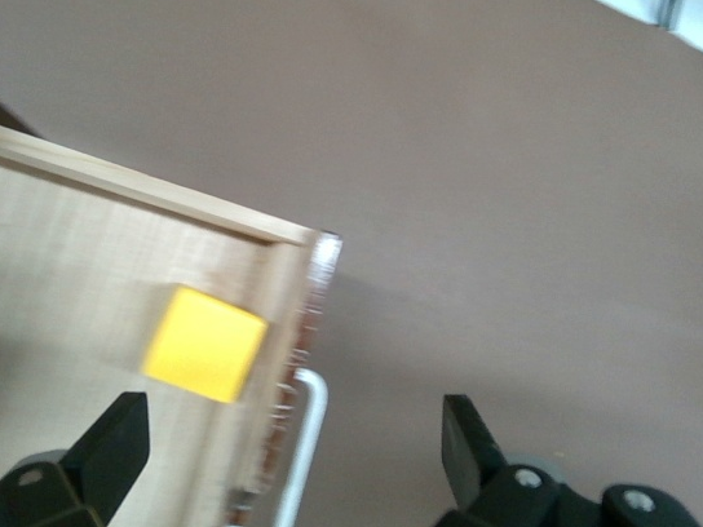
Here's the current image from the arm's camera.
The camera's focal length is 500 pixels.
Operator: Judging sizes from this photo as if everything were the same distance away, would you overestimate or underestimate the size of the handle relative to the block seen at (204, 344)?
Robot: underestimate
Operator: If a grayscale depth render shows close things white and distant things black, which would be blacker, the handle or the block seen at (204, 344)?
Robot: the handle
